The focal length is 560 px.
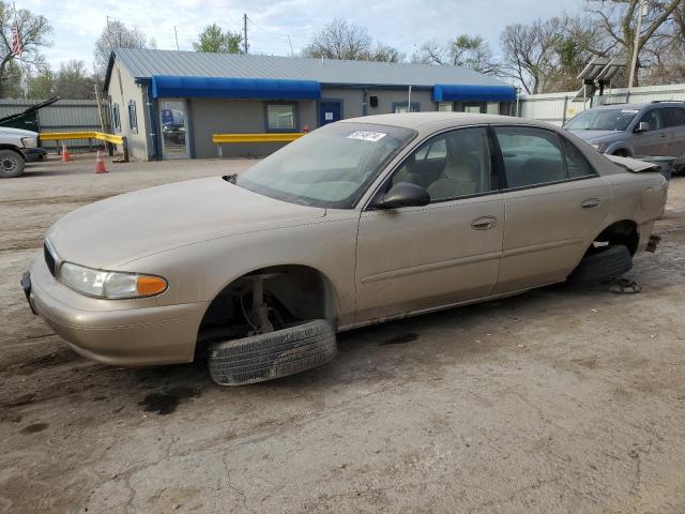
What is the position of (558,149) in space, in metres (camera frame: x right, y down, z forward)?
(1.73, -0.86, 4.50)

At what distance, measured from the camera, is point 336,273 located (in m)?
3.41

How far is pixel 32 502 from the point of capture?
7.73 feet

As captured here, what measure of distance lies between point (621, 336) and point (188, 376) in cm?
304

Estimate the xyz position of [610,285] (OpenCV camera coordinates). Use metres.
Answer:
(2.46, 0.26, 5.17)

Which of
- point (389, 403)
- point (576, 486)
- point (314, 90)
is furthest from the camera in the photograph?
point (314, 90)

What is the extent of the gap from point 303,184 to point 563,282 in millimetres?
2488

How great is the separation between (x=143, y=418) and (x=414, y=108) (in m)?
25.5

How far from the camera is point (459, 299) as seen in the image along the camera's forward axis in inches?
162

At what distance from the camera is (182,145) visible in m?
22.4

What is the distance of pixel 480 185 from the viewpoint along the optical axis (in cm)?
405

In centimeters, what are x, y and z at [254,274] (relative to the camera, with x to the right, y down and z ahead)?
(-51, 10, 328)

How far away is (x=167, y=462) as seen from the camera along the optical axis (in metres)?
2.63

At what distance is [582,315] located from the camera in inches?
178

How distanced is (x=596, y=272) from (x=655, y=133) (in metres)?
8.81

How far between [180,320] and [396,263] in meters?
1.40

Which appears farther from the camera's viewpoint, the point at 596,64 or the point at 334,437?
the point at 596,64

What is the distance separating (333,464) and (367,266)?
50.8 inches

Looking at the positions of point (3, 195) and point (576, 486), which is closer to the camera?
point (576, 486)

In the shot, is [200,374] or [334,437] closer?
[334,437]

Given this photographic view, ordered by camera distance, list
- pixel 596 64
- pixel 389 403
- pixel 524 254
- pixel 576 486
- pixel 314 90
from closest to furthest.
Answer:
1. pixel 576 486
2. pixel 389 403
3. pixel 524 254
4. pixel 596 64
5. pixel 314 90

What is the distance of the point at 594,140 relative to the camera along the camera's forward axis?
1107 cm

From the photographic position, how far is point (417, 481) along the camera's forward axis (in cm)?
249
